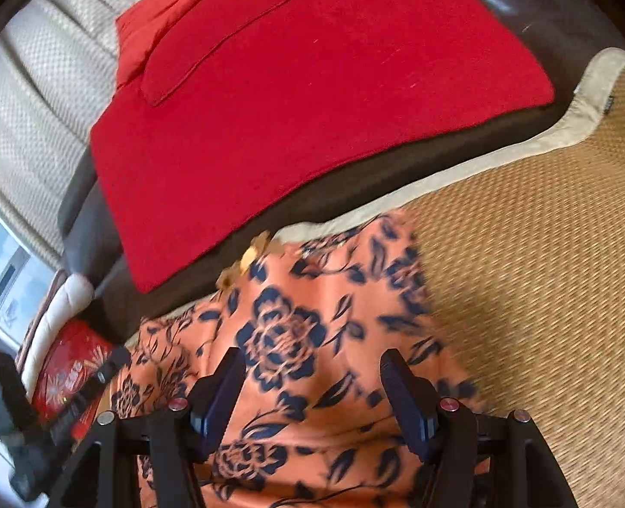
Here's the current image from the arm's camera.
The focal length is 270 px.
<question>depth of the dark brown sofa seat at x=391, y=184
I need it in centimetres. Reply in plain English. Not visible? Then just say "not visible".</question>
<answer>Seen from the camera, the dark brown sofa seat at x=391, y=184 lies at a depth of 29.2 centimeters.</answer>
<question>Now determine: the red cushion at x=305, y=106 or pixel x=157, y=316, which is farther from the camera? Reply in plain English. Not visible? Then just say "not visible".</question>
<answer>Depth comparison of the red cushion at x=305, y=106 and pixel x=157, y=316: the farther is pixel x=157, y=316.</answer>
<question>Verify: pixel x=398, y=110 has smaller depth from the camera than pixel x=394, y=441. Return a boolean.</question>
<answer>false</answer>
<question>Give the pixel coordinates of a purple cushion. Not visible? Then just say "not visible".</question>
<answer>not visible</answer>
